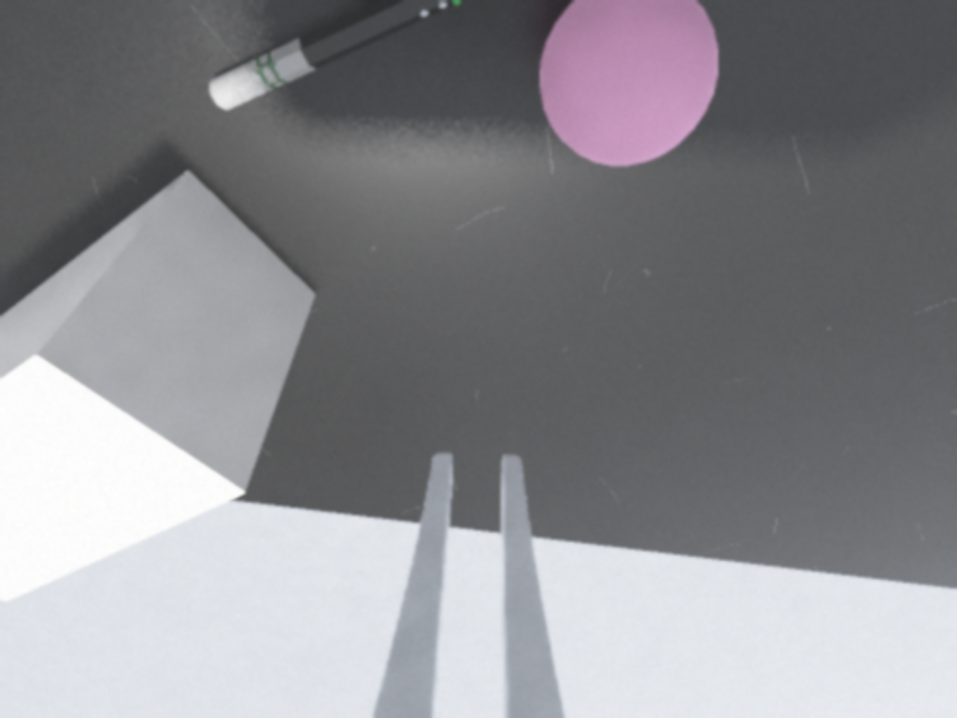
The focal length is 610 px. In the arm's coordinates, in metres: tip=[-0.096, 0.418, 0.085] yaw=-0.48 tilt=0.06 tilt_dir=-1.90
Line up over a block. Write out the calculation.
Block: at (139, 384)
Spot straight below the gripper: (482, 157)
Offset right in the image ~ -0.082 m
Offset up in the image ~ -0.025 m
Image right, in the arm's axes = (cos(yaw), sin(yaw)) = (cos(-0.48), sin(-0.48)) = (0.887, -0.462)
Image up, in the arm's axes = (-sin(yaw), cos(yaw)) = (0.462, 0.887)
Move = offset right * image right + offset up * image up = -0.082 * (0.887, -0.462) + (-0.025) * (0.462, 0.887) = (-0.084, 0.016) m
Goal = tip + move = (-0.096, 0.418) + (-0.084, 0.016) = (-0.180, 0.434) m
Length of the move = sqrt((-0.084)**2 + 0.016**2) = 0.086 m
Lined up before the move (within 0.02 m)? 0.086 >= 0.02, so no
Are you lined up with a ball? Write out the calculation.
Ball: at (628, 77)
Spot straight below the gripper: (482, 157)
Offset right in the image ~ 0.031 m
Offset up in the image ~ 0.038 m
Image right, in the arm's axes = (cos(yaw), sin(yaw)) = (cos(-0.48), sin(-0.48)) = (0.887, -0.462)
Image up, in the arm's axes = (-sin(yaw), cos(yaw)) = (0.462, 0.887)
Move = offset right * image right + offset up * image up = 0.031 * (0.887, -0.462) + 0.038 * (0.462, 0.887) = (0.045, 0.019) m
Goal = tip + move = (-0.096, 0.418) + (0.045, 0.019) = (-0.051, 0.437) m
Length of the move = sqrt(0.045**2 + 0.019**2) = 0.049 m
Lined up (within 0.02 m)? 0.049 >= 0.02, so no
